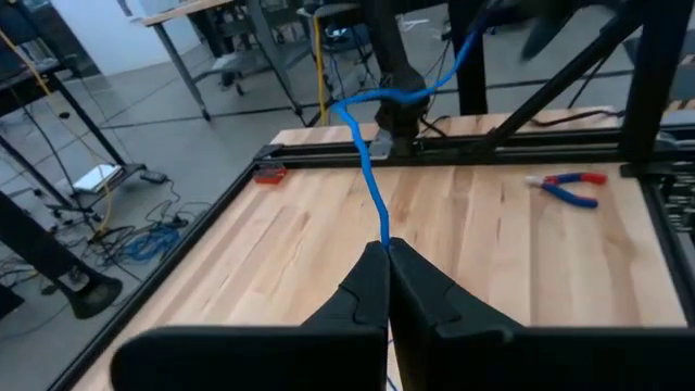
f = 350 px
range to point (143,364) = 34 mm.
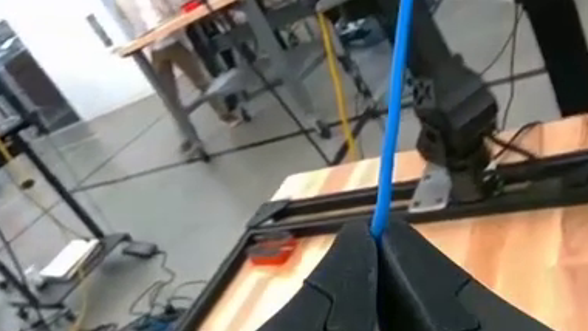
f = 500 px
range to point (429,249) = 83 mm.
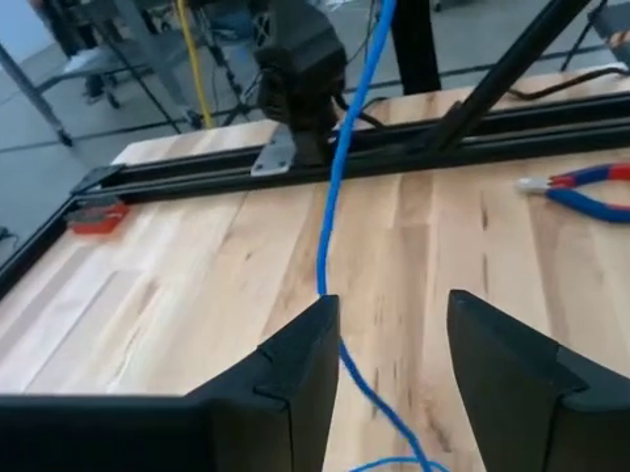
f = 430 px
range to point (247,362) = 69 mm.
